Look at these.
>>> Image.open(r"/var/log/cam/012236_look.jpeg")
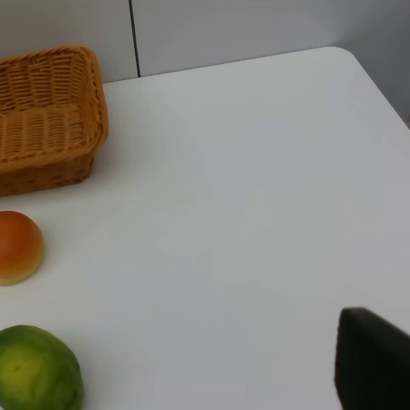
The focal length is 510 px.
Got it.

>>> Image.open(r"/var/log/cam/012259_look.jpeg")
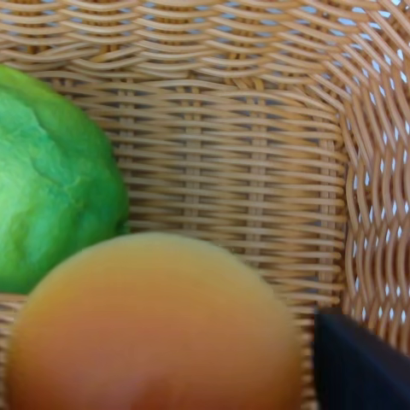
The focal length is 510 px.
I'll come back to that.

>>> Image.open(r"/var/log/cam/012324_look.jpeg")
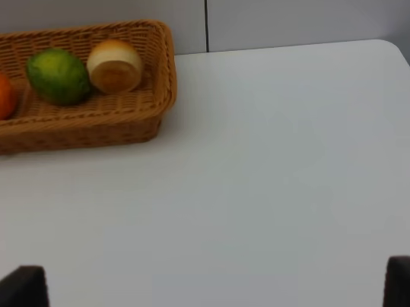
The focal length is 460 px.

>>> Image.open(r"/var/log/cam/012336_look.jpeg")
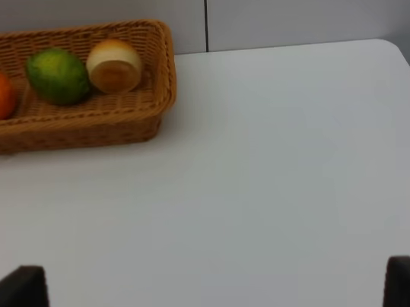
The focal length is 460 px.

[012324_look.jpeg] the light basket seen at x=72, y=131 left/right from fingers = Left by 5.7 inches
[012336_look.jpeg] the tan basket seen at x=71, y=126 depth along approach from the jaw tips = 14.5 inches
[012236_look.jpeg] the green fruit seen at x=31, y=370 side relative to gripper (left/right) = Left
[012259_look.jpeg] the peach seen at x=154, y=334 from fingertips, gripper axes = Left by 0.1 inches, up by 0.8 inches and back by 1.0 inches
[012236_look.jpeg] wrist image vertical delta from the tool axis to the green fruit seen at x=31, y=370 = Down by 6.2 inches
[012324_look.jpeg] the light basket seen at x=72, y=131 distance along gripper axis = 15.3 inches
